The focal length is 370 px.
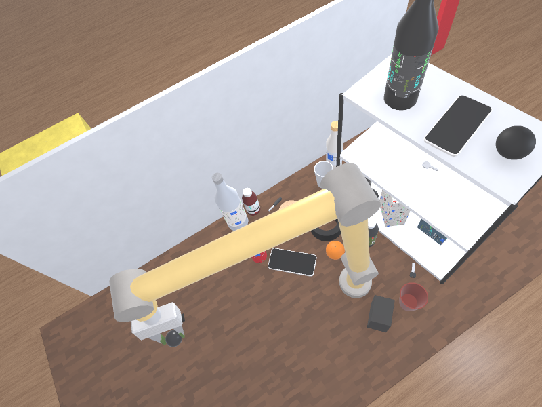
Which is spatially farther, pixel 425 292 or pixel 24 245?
pixel 24 245

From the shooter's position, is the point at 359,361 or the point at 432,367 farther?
the point at 432,367

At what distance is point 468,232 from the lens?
3.091 feet

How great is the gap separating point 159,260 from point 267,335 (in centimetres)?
46.8

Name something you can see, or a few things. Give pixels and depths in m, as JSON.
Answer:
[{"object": "cup", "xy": [322, 170], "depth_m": 1.340}, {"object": "phone", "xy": [457, 125], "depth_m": 0.797}, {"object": "bottle", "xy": [251, 201], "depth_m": 1.260}]

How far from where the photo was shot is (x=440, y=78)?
87.8cm

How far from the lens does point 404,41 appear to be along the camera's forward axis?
2.304 ft

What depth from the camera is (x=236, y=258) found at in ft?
2.237

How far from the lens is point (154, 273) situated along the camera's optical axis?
727 millimetres

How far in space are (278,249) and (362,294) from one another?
0.311 metres

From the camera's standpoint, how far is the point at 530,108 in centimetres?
230.0

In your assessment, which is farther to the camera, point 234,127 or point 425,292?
point 234,127

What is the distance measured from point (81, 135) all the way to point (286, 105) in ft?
2.607

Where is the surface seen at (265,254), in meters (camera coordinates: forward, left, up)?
(1.235, 0.017, -0.172)

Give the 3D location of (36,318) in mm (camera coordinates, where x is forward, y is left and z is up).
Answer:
(2053, 1309, -642)

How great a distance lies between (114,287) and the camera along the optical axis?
2.444 ft

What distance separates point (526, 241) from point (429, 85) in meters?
0.664

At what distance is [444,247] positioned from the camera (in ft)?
3.879
